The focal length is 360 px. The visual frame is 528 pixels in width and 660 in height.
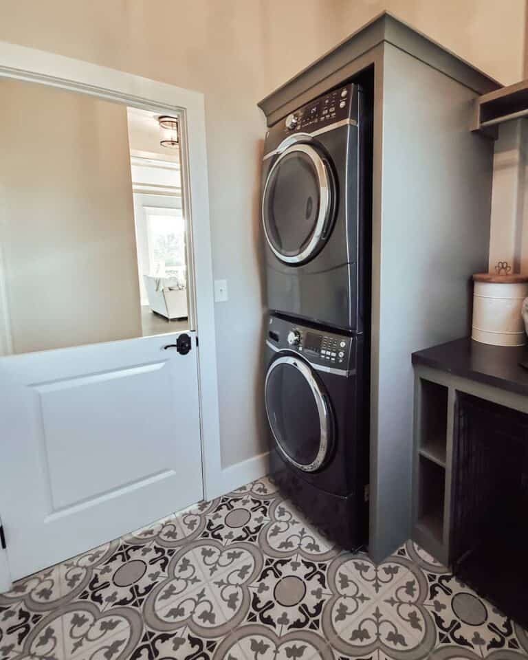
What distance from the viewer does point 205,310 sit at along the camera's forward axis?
182 cm

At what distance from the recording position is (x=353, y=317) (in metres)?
1.38

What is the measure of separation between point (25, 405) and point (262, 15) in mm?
2169

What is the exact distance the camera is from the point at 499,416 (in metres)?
1.26

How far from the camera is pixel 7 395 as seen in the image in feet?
4.71

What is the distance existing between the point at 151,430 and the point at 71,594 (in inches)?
27.3

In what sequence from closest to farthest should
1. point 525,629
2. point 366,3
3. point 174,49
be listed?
point 525,629 → point 174,49 → point 366,3

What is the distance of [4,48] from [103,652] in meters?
2.11

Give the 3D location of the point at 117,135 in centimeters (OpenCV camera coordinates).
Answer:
(-79, -104, 194)

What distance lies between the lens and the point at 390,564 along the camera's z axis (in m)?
1.52

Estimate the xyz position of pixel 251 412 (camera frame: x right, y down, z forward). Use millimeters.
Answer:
(-70, 476, 2098)

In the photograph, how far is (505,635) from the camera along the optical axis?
1.21 metres

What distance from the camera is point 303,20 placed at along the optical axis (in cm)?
200

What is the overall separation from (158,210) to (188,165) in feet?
1.01

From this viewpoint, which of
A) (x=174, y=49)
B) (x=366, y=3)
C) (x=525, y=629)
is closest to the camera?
(x=525, y=629)

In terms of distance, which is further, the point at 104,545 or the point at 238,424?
the point at 238,424

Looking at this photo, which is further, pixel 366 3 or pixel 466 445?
pixel 366 3

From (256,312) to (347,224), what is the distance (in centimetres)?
83

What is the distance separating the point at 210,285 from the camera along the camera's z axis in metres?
1.82

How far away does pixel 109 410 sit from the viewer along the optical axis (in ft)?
5.49

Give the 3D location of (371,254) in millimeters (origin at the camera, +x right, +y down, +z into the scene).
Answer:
(410, -287, 1379)

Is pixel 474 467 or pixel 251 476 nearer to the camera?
pixel 474 467

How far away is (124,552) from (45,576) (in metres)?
0.32
